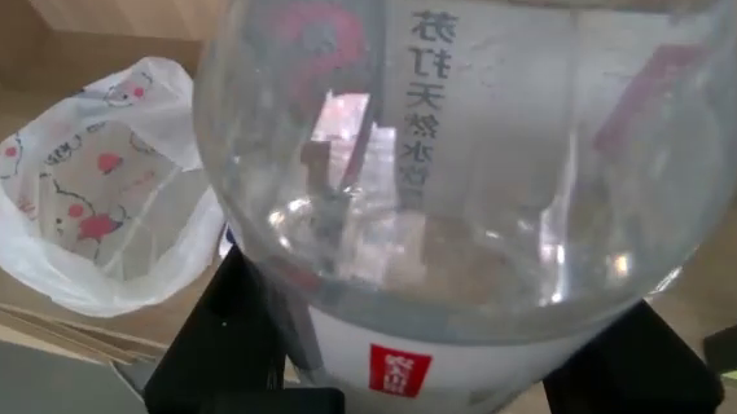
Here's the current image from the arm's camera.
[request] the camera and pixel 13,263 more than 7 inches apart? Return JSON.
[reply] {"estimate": true}
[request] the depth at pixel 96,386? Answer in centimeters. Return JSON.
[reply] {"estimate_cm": 104.4}
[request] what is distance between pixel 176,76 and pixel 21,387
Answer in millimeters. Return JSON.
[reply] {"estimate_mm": 1065}
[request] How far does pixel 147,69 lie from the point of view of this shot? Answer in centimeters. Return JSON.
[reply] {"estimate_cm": 48.5}
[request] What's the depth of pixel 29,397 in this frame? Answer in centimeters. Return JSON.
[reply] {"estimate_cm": 104.0}
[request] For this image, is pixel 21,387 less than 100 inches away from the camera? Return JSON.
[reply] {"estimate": true}
